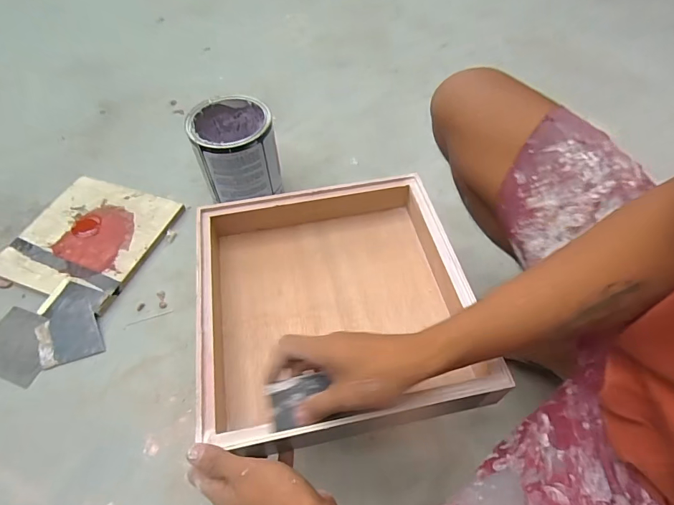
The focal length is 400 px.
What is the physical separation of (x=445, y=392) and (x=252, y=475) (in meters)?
0.195

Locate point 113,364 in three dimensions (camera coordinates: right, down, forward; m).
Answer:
(-0.387, 0.193, 0.700)

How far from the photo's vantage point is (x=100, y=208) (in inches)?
35.12

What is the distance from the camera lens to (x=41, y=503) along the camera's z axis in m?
0.580

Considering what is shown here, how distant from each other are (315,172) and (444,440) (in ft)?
2.115

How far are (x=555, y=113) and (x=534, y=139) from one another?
0.041 m

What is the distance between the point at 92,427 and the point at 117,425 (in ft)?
0.125

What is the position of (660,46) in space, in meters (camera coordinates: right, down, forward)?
(0.974, -0.622, 1.220)

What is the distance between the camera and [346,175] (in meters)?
0.992

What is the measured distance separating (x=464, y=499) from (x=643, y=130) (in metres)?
1.177

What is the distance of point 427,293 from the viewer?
0.522 meters

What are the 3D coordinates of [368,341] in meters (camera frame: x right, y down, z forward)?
(0.029, 0.081, 0.372)

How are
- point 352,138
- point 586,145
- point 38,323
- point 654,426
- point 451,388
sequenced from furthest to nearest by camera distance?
point 352,138 > point 38,323 > point 586,145 > point 451,388 > point 654,426

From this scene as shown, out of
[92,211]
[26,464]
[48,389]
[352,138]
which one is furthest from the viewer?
[352,138]

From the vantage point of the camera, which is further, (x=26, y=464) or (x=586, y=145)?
(x=26, y=464)

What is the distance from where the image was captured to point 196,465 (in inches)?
14.07

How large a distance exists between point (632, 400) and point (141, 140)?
1169 mm

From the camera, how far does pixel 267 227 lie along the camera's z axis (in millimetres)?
583

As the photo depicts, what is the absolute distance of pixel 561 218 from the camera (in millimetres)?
443

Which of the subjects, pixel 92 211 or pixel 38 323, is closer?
pixel 38 323

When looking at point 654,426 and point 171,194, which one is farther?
point 171,194

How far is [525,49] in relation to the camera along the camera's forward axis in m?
1.289

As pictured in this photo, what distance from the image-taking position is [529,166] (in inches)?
18.25
